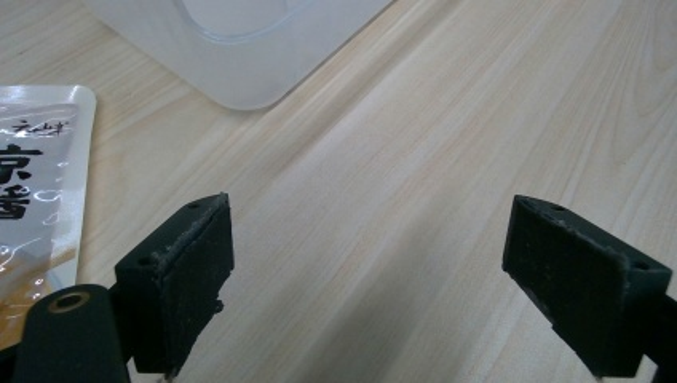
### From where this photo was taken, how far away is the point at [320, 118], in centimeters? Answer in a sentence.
In this image, the depth of the point at [320, 118] is roughly 17.1 cm.

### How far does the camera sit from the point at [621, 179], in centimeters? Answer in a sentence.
The range from the camera to the point at [621, 179] is 16.4 cm.

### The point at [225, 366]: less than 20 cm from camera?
yes

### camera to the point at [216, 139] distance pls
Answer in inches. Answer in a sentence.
The point at [216, 139] is at a depth of 6.4 in.

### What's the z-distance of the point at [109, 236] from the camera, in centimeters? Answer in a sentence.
The camera is separated from the point at [109, 236] by 13.9 cm.

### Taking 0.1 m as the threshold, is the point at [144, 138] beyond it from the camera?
yes

